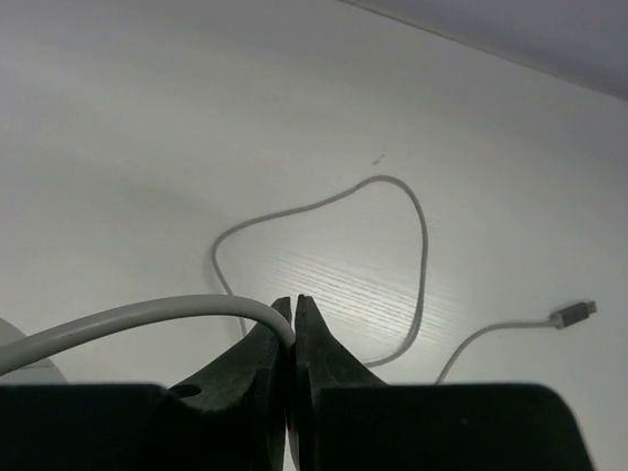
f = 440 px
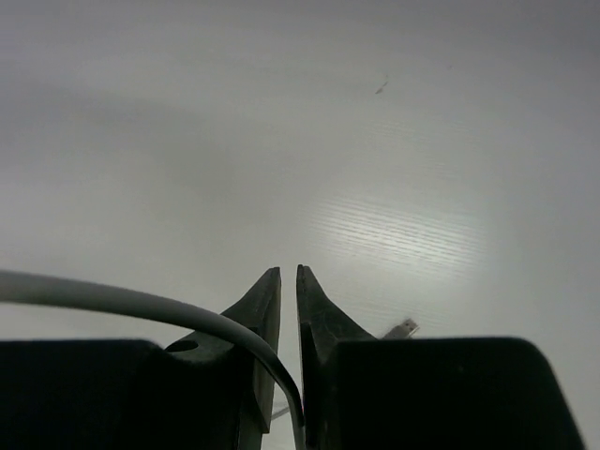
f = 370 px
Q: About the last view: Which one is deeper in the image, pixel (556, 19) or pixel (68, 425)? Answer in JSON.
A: {"answer": "pixel (556, 19)"}
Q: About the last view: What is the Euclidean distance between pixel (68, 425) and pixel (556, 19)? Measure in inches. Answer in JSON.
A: {"answer_in": 21.6}
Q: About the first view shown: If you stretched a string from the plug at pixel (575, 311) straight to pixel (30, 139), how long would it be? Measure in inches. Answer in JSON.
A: {"answer_in": 22.3}
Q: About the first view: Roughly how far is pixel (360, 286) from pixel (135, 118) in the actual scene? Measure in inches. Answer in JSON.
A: {"answer_in": 11.0}
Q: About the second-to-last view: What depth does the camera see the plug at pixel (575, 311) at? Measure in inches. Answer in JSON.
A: {"answer_in": 17.4}
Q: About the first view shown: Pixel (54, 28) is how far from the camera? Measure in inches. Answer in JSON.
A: {"answer_in": 18.2}
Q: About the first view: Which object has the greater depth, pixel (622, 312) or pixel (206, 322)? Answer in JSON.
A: {"answer": "pixel (622, 312)"}
